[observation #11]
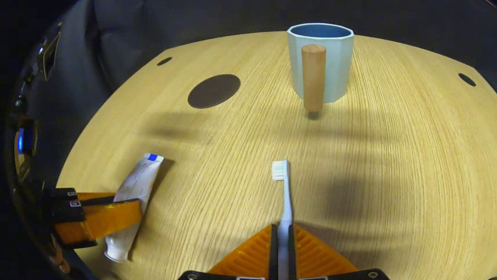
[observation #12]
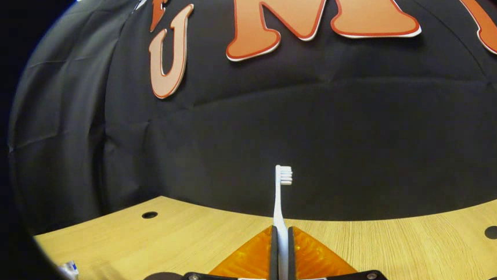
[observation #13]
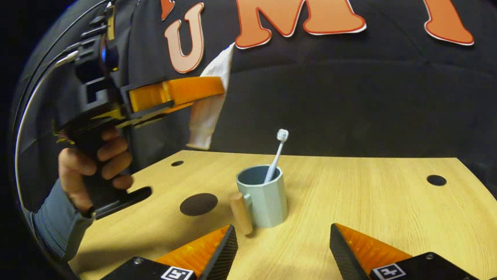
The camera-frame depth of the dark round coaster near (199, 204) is 37.8 centimeters.
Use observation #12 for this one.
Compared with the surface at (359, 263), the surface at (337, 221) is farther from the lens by 13.4 centimeters.
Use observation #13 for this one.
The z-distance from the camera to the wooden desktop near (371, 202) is 27.0 centimeters.
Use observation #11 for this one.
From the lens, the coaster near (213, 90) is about 31.5 centimeters away.
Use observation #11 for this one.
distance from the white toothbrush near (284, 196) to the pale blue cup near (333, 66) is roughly 17.3 centimeters
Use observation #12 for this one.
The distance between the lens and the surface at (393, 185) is 24.1 centimeters.
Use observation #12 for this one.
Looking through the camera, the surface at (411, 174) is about 22.0 centimeters away.
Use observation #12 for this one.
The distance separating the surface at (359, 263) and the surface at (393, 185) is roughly 16.5 centimeters.
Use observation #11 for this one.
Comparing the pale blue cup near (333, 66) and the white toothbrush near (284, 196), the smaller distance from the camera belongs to the white toothbrush.
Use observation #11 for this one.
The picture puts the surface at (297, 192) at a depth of 16.9 centimeters.
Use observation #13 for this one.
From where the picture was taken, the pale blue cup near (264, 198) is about 26.2 centimeters away.
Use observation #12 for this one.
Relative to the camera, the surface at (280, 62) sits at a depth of 29.6 centimeters.
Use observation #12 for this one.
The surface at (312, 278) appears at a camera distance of 6.3 centimeters.
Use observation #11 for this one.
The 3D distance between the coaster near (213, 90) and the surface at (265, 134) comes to 15.4 centimeters.
